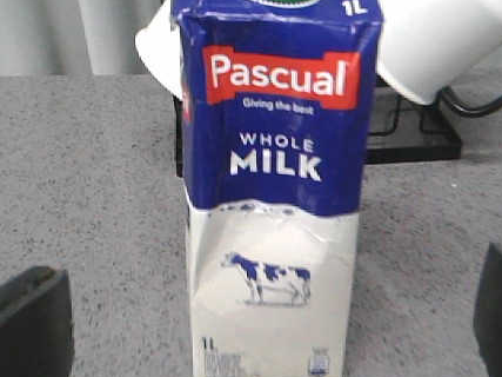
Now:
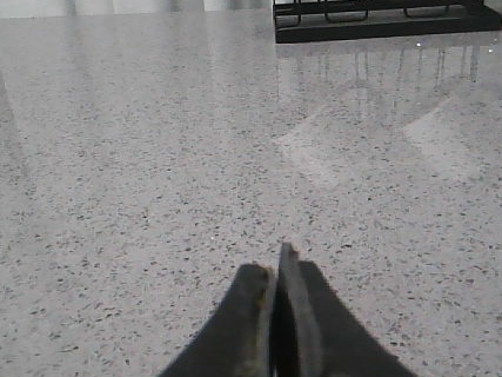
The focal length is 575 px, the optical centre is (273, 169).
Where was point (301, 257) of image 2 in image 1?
out of view
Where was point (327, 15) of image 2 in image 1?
hidden
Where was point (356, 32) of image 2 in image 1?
hidden
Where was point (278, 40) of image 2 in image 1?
[179, 170]
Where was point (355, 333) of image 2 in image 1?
on the gripper
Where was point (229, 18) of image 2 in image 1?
[122, 96]
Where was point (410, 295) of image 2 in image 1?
out of view
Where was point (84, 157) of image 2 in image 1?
out of view
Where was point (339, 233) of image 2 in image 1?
out of view
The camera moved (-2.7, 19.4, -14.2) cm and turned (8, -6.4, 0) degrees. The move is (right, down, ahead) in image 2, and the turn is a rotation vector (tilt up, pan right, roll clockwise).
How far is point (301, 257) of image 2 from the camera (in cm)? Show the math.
In image 1: out of view, so can't triangulate
Depth ~ 25.7 cm
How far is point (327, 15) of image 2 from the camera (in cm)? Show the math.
In image 1: hidden, so can't triangulate
Depth ~ 66.1 cm
